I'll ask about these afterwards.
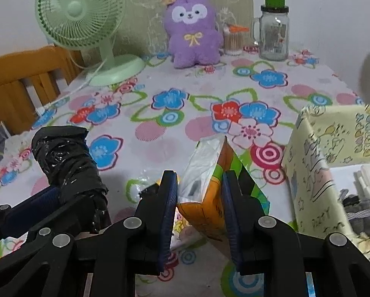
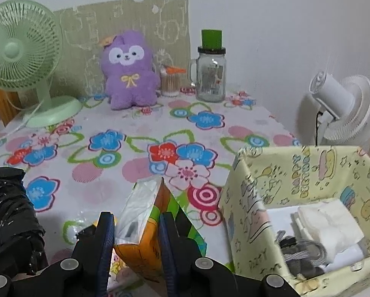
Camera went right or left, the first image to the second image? right
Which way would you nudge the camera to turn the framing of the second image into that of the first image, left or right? left
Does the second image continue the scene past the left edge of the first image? no
